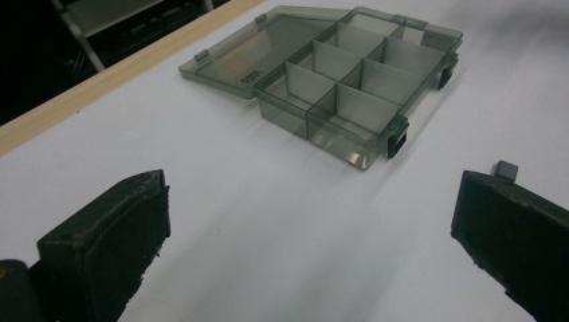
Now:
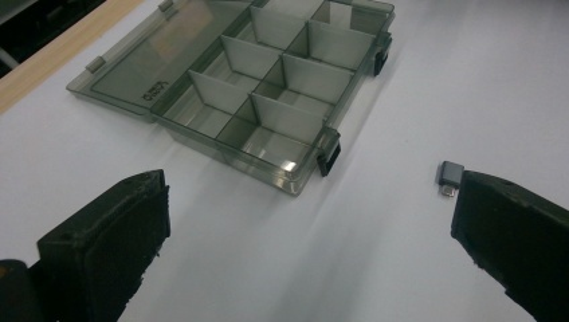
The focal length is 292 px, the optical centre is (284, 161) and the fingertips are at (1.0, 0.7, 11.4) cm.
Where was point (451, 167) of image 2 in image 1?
[506, 166]
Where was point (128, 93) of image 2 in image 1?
[227, 77]
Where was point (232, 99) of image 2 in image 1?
[316, 90]
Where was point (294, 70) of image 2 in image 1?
[371, 73]
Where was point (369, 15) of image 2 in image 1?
[439, 40]
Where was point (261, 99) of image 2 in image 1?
[344, 89]
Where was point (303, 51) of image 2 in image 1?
[379, 61]
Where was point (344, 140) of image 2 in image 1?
[409, 133]
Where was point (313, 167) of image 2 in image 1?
[383, 146]
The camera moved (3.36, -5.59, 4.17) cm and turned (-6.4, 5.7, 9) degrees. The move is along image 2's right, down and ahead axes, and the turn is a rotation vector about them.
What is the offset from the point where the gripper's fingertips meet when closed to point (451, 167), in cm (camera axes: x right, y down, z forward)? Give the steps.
Same point in image 1: (506, 166)
Lens distortion: small
With the camera's turn undone = (506, 166) rotated by (6.4, -5.7, -9) degrees = (461, 103)
Shift in y = 103 − 167 = -64 px
Pixels from centre = 103 − 161 = -58 px
Depth = (focal length × move down − pixels from centre × move ahead) / shift = (292 × (-5.59) − (-58) × 4.17) / (-64) = (-1632.28 − (-241.86)) / (-64) = -1390.42 / (-64) = 21.7 cm
Right of the camera = (x − centre x) × depth / focal length = (451 − 284) × 21.7 / 292 = 12.4 cm
Down from the camera = (y − centre y) × depth / focal length = (167 − 161) × 21.7 / 292 = 0.4 cm
From the fingertips = (right, down, depth) − fingertips = (12.4, 0.4, 21.7) − (1.0, 0.7, 11.4) = (11.4, -0.3, 10.3) cm
Would closing now pinch that exact spot? no
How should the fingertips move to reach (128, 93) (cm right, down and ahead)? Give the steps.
Same point in image 1: (227, 77)
Lens distortion: small
With the camera's turn undone = (227, 77) rotated by (6.4, -5.7, -9) degrees = (177, 51)
Shift in x = 177 − 128 = 49 px
Pixels from centre = 177 − 284 = -107 px
Depth = (focal length × move right − pixels from centre × move ahead) / shift = (292 × 3.36 − (-107) × 4.17) / 49 = (981.12 − (-446.19)) / 49 = 1427.31 / 49 = 29.1 cm
Right of the camera ≈ -15.7 cm
Down from the camera ≈ -6.9 cm
From the fingertips = (right, down, depth) − fingertips = (-15.7, -6.9, 29.1) − (1.0, 0.7, 11.4) = (-16.7, -7.6, 17.7) cm
Would closing now pinch that exact spot? no
